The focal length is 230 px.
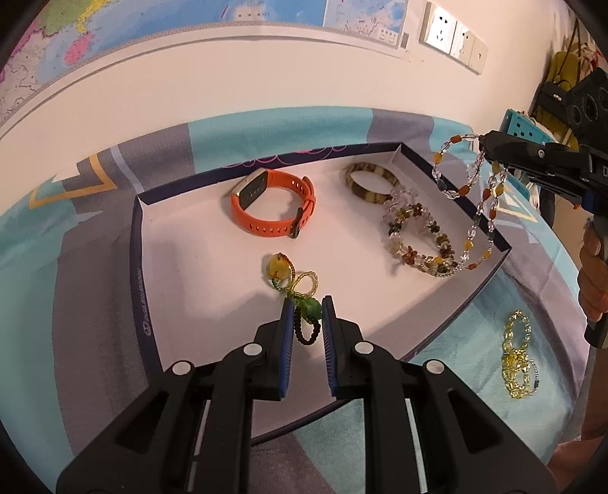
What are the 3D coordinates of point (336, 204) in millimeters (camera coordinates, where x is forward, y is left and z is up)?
(208, -28, 37)

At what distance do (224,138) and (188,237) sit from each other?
129 mm

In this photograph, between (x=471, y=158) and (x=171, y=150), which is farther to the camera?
(x=471, y=158)

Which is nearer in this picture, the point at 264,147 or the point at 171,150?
the point at 171,150

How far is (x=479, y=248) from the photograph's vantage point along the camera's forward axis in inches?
7.81

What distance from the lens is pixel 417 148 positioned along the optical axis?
1.213 ft

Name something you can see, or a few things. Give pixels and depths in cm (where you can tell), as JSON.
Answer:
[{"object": "shallow white tray", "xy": [198, 265], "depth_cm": 15.2}, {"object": "long amber-and-clear bead necklace", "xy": [472, 231]}, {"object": "tortoiseshell bangle", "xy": [371, 182]}, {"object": "flower-bead bracelet", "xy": [417, 239]}, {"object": "orange watch band", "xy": [272, 206]}, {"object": "yellow-green charm", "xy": [286, 275], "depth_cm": 14.8}]

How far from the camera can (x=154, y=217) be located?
0.17 meters

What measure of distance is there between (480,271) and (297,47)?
0.31m

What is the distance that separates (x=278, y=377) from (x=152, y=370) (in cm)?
7.0

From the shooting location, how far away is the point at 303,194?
0.20m

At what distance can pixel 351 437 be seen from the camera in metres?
0.10

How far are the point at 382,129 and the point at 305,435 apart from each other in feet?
1.26

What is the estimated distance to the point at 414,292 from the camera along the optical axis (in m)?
0.16

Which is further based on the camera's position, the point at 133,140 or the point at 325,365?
the point at 133,140

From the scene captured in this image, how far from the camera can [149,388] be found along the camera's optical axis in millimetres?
52

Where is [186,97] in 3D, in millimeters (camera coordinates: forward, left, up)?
(190, 128, 158)

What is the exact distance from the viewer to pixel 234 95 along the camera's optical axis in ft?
0.71
